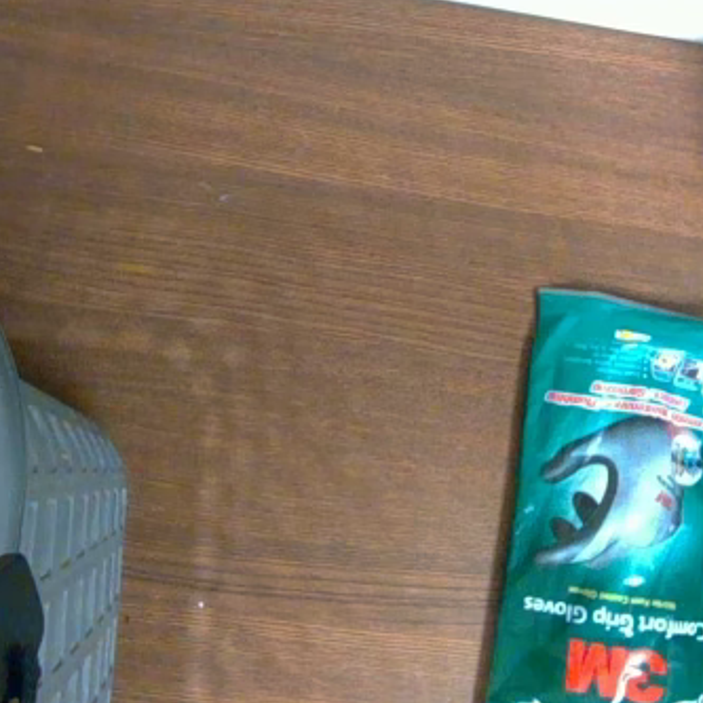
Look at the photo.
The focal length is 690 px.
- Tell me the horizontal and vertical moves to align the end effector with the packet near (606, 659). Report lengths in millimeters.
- Right by 133 mm / down by 271 mm
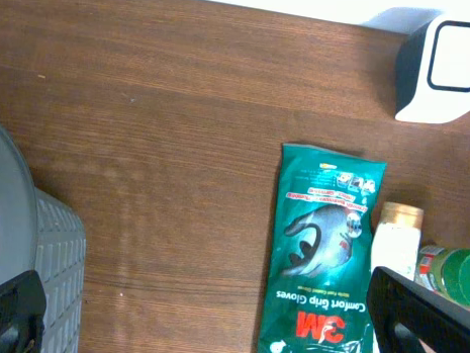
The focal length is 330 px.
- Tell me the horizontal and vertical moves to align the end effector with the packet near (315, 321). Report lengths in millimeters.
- Right by 133 mm / down by 271 mm
